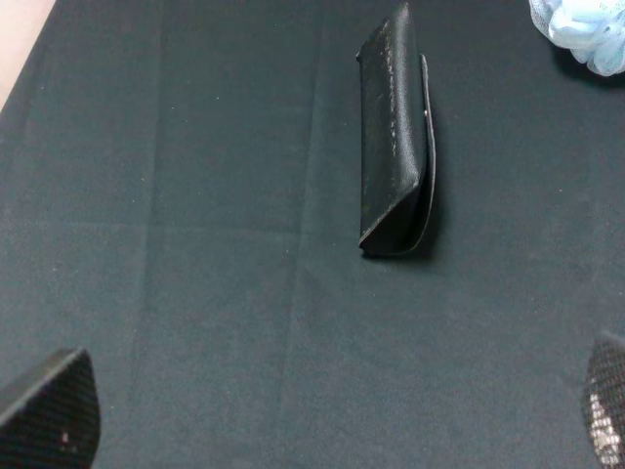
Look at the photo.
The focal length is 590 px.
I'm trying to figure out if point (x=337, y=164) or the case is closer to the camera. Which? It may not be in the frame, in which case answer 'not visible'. the case
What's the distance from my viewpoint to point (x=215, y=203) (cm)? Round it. 41 cm
